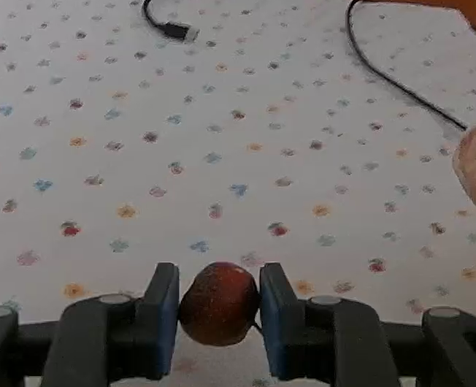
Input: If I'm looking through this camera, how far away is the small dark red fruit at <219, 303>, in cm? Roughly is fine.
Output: 14 cm.
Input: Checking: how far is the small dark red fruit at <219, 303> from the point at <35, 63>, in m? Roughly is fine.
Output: 0.24 m.
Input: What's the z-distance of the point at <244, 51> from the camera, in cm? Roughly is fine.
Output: 37 cm.
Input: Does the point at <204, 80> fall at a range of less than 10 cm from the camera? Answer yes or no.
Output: No.
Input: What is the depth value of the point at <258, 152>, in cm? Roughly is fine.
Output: 28 cm.
